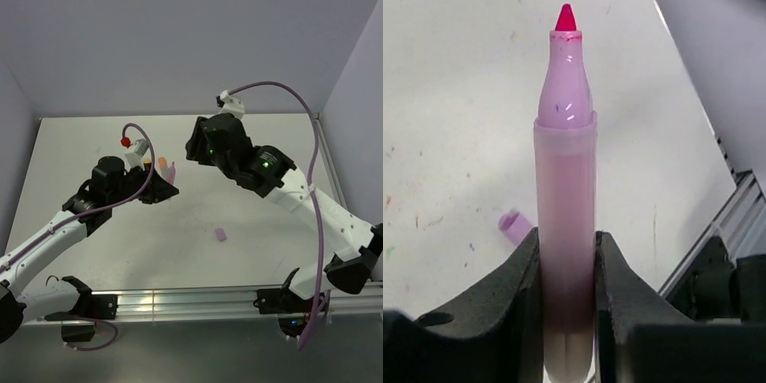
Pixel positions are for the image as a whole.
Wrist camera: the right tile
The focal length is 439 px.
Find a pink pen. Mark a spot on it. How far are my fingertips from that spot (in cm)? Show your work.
Where the fingertips would meet: pixel (574, 239), depth: about 14.9 cm
Pink pen: pixel (566, 162), depth: about 9.9 cm
Forward = object depth - fingertip depth = 9.9 - 14.9 = -5.0 cm
Right of the fingertips: about 0.0 cm
Down from the fingertips: about -2.3 cm
Straight-line distance = sqrt(forward^2 + right^2 + down^2) = sqrt((-5.0)^2 + 0.0^2 + (-2.3)^2) = 5.5 cm
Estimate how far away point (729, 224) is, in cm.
68.3
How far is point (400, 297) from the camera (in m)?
0.327
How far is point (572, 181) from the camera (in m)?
0.101
